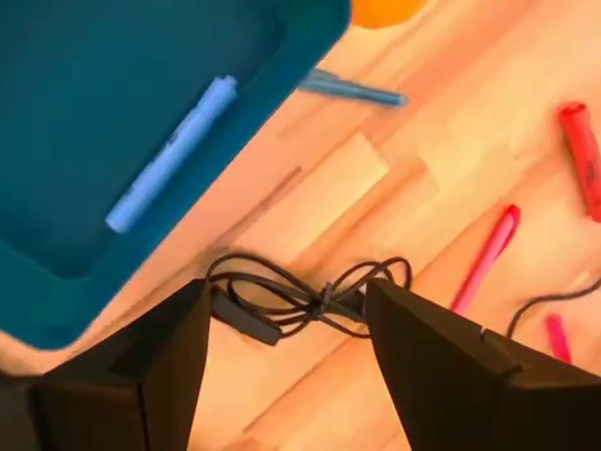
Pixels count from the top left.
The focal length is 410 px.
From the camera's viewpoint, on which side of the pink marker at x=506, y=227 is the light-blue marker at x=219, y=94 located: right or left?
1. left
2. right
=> 1
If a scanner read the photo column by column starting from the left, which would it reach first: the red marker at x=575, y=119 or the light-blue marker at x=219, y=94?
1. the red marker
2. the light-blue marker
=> 2
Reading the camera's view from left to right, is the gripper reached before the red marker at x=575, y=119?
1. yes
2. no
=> 1
